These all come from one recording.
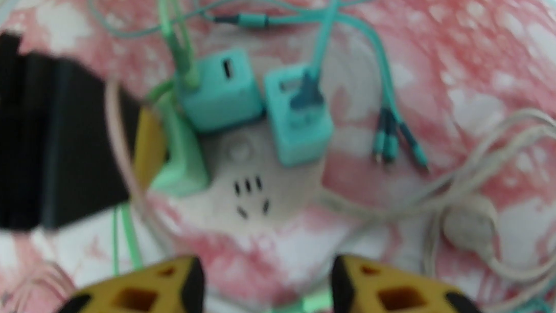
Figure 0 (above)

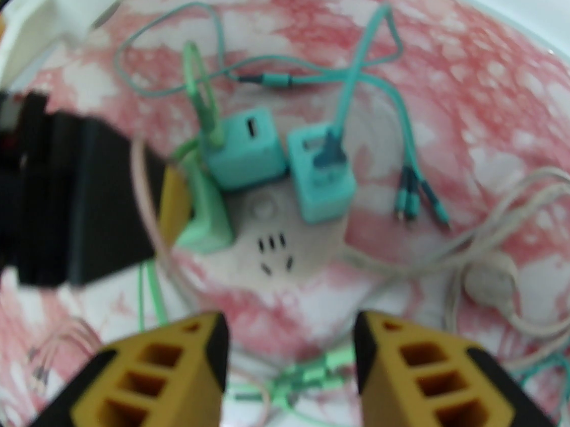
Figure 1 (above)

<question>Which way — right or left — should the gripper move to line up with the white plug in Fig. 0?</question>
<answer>right</answer>
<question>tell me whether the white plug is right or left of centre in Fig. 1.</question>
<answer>right</answer>
